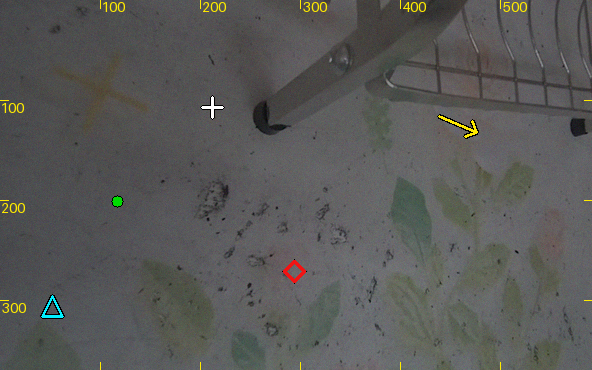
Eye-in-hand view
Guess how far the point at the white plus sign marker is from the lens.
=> 199 mm
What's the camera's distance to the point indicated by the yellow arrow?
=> 282 mm
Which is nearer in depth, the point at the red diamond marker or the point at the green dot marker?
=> the point at the green dot marker
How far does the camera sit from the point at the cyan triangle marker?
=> 169 mm
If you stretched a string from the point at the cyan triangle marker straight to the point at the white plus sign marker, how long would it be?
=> 95 mm
